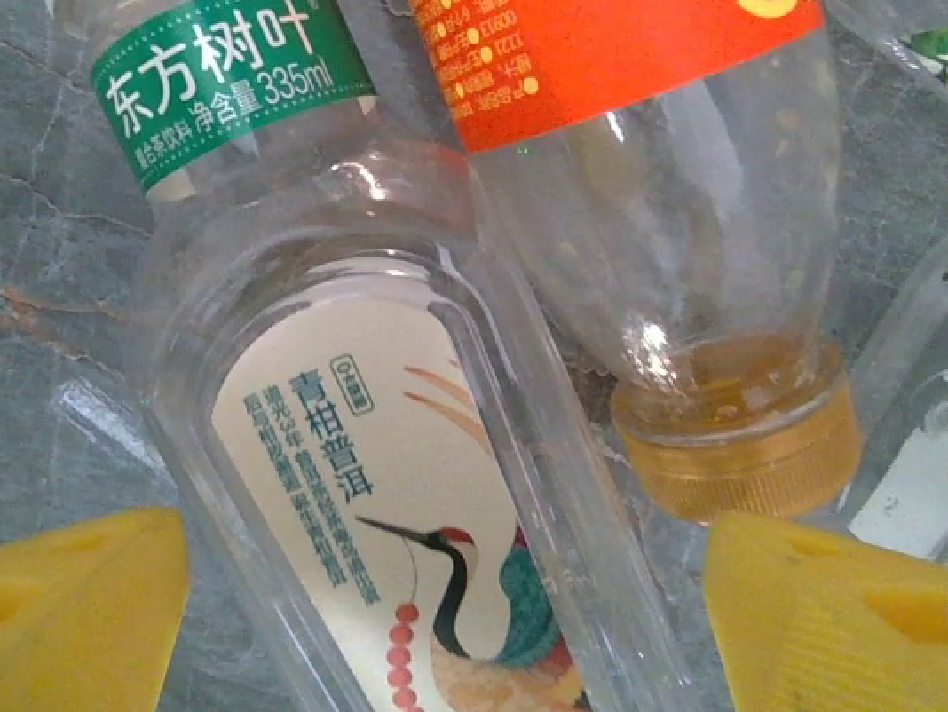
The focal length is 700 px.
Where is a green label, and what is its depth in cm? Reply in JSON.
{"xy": [247, 55], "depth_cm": 9.2}
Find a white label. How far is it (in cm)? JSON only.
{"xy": [350, 428], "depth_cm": 8.8}
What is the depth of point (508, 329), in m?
0.09
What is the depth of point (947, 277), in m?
0.14
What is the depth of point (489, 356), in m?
0.09
